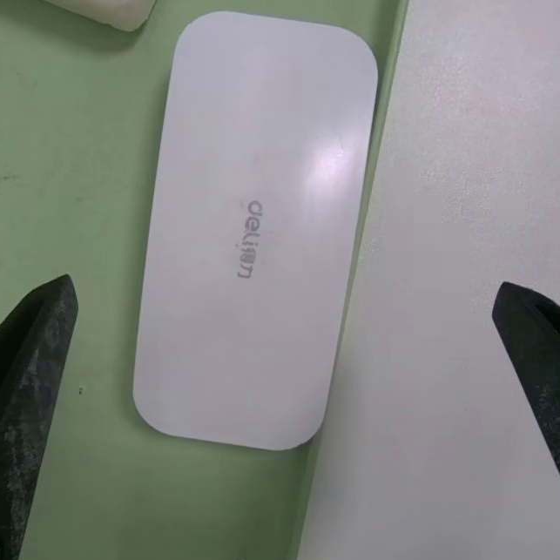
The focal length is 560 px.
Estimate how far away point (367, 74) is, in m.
0.163
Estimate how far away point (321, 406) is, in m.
0.174
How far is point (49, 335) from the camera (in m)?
0.105
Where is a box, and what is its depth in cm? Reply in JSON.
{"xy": [247, 349], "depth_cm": 16.9}
